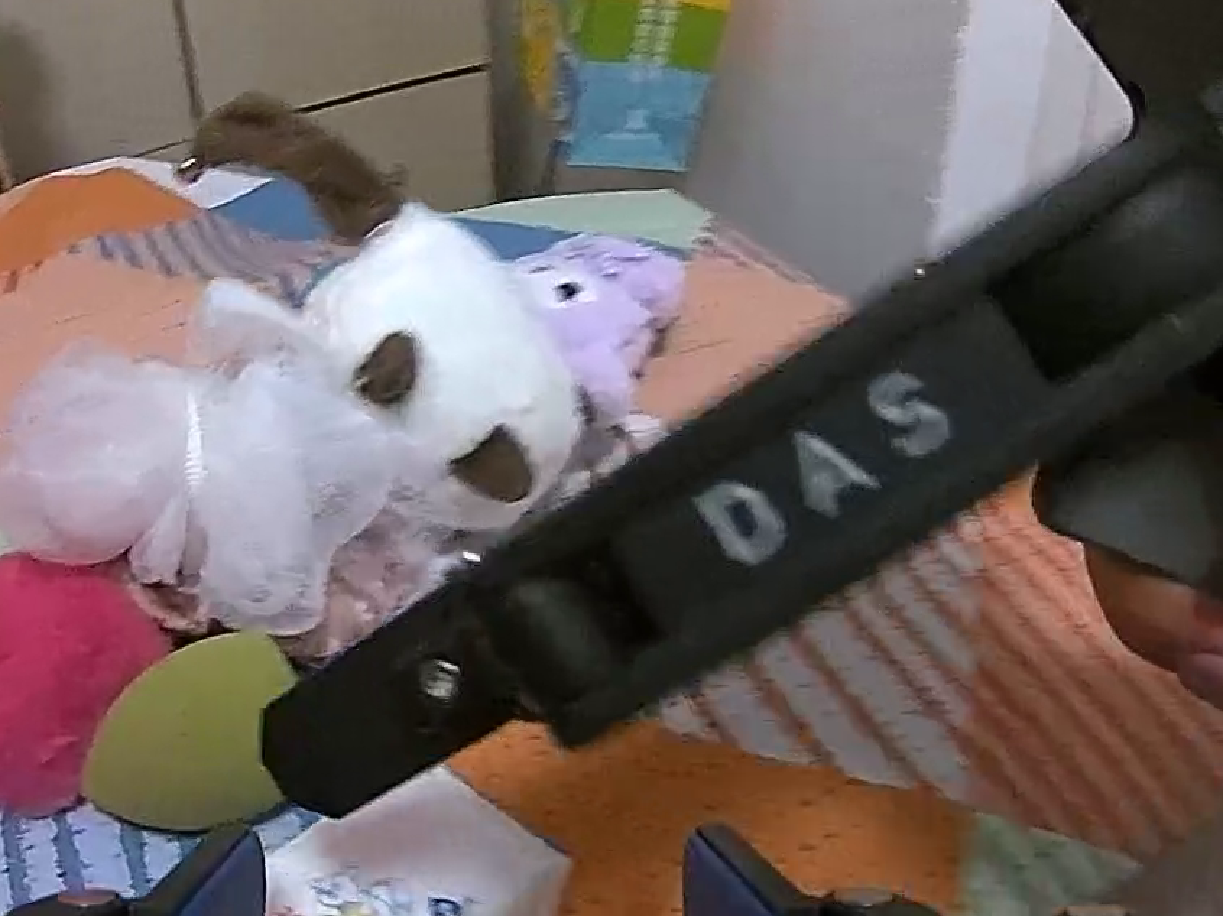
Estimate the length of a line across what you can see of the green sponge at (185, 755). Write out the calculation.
Physical size ≈ 4.1 cm
Edge pixels: (178, 832), (196, 642)
Size in pixels = √((196 − 178)² + (832 − 642)²) = 191 px
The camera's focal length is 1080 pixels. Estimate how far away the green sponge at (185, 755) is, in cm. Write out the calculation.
Distance = focal length × physical size / size in pixels = 1080 × 4.1 / 191 = 23.2 cm
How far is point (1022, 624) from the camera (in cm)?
26.4
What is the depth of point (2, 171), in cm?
77.4
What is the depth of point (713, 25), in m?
0.706
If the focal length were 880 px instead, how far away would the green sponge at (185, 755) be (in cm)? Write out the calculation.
Distance = focal length × physical size / size in pixels = 880 × 4.1 / 191 = 18.9 cm
